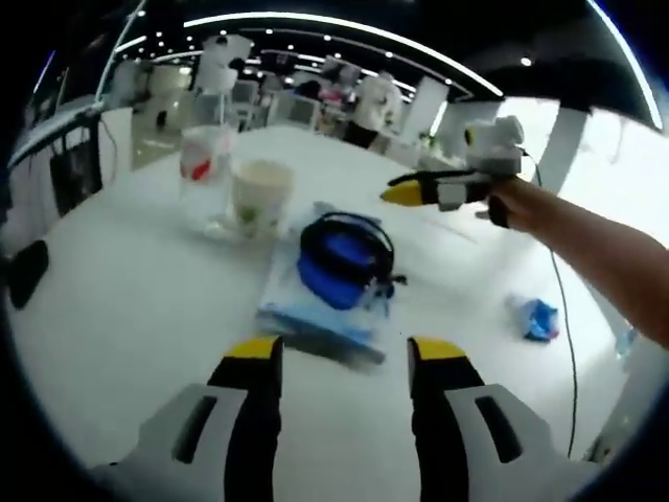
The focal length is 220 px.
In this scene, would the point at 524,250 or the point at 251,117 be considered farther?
the point at 251,117

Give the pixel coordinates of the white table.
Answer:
(115,314)

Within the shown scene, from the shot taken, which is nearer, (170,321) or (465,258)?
(170,321)

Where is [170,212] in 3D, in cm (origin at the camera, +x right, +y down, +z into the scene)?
(-22.0, -4.1, 21.8)

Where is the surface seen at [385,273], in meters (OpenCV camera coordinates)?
(0.043, 0.029, 0.225)

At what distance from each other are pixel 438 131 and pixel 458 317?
21.051ft

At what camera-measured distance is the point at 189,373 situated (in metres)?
0.104

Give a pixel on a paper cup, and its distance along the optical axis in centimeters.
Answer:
(257, 195), 18.6 centimeters

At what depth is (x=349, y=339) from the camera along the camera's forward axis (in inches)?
6.03

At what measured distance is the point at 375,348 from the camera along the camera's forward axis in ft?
0.499

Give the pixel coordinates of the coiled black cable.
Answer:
(348, 251)

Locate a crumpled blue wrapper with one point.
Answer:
(538,319)

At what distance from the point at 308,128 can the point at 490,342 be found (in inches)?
99.83

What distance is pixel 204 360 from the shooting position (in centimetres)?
11.7

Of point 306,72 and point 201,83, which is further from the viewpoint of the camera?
point 306,72

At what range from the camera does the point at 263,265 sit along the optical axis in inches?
8.38

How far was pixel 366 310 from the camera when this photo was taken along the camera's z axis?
19.7 cm

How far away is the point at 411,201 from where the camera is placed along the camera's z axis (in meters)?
0.259

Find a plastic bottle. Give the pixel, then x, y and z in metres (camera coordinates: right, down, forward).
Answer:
(202, 173), at (-0.134, -0.068, 0.173)

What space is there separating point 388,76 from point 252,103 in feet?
5.408

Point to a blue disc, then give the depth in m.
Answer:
[329, 277], 0.212 m

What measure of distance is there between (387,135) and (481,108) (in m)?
2.940

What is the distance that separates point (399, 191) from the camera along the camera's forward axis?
259mm
